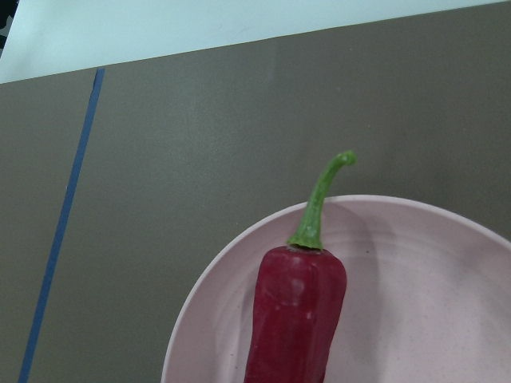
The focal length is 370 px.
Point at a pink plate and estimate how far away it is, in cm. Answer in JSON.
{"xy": [430, 303], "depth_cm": 17.8}
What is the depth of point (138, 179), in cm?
28.8
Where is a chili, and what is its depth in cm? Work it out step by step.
Location: (298, 318)
Edges: (260, 262), (345, 272)
Apparent span = √((345 - 260)² + (272 - 262)²) = 86 px
Real span ≈ 4.1 cm
Distance = focal length · real span / apparent span = 370 · 4.1 / 86 = 17.6 cm
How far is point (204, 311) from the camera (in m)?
0.21
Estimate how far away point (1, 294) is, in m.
0.32
